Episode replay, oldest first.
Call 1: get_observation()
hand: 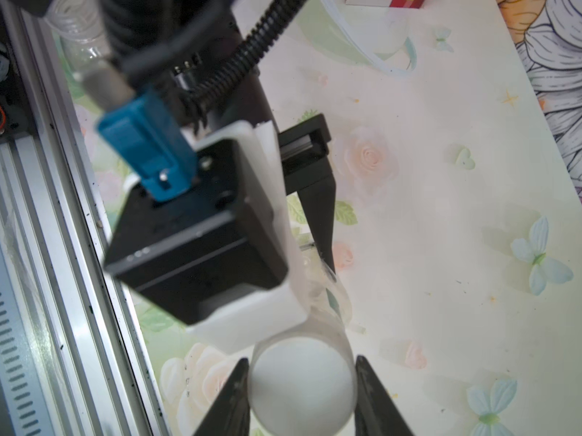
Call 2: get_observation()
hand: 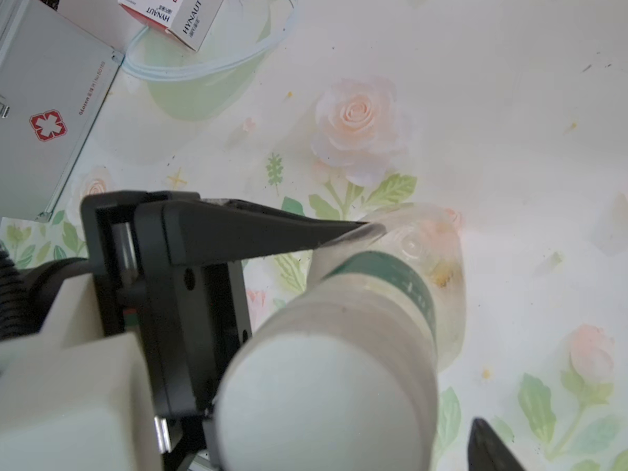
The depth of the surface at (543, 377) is 27.6 centimetres.
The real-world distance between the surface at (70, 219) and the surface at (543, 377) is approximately 61.3 centimetres.
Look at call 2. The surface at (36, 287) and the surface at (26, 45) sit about 44.2 centimetres from each other.
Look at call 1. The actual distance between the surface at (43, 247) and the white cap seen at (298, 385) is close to 41.5 centimetres.
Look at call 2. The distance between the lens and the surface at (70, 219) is 55.1 centimetres.
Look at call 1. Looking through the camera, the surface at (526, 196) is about 38.9 centimetres away.
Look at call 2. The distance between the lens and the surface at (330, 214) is 38.0 centimetres.
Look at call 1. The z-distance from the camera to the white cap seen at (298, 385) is 8.0 centimetres.
